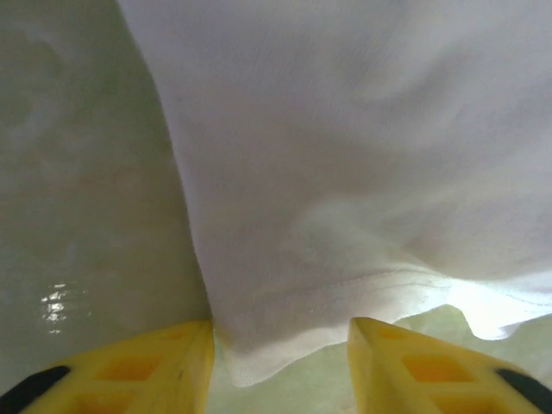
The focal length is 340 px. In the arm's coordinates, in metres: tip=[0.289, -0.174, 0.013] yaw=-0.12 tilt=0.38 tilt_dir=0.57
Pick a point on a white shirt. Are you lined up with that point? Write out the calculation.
White shirt: at (345, 172)
Spot straight below the gripper: (279, 312)
Gap right in the picture ~ 0.015 m
Gap up in the picture ~ 0.040 m
Picture right, in the arm's axes = (cos(yaw), sin(yaw)) = (cos(-0.12), sin(-0.12)) = (0.993, -0.120)
Picture up, in the arm's axes = (-sin(yaw), cos(yaw)) = (0.120, 0.993)
Move = gap right * picture right + gap up * picture up = 0.015 * (0.993, -0.120) + 0.040 * (0.120, 0.993) = (0.020, 0.038) m
Target = tip + move = (0.289, -0.174) + (0.020, 0.038) = (0.309, -0.136) m
Distance to move = sqrt(0.020**2 + 0.038**2) = 0.043 m
Lined up (within 0.02 m)? 0.043 >= 0.02, so no
